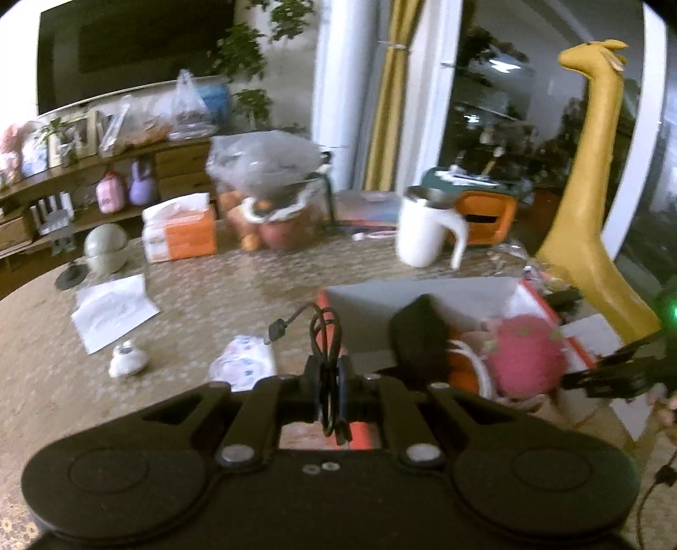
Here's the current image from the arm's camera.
The scene depth at the spot at (543, 78) is 6.9ft.
The extra depth of the spot at (190, 159) over the spot at (482, 258) is 2.6ft.
From the lens, the spot at (557, 116) is about 8.0ft away.
From the look of it, the spot at (325, 141) is 5.6ft from the camera.
The Euclidean distance from the spot at (325, 141) to the spot at (482, 258) measures 4.6ft.
From where the picture was taken, the spot at (177, 327) is about 1.3ft away.
The scene depth at the spot at (437, 239) is 1.8ft.
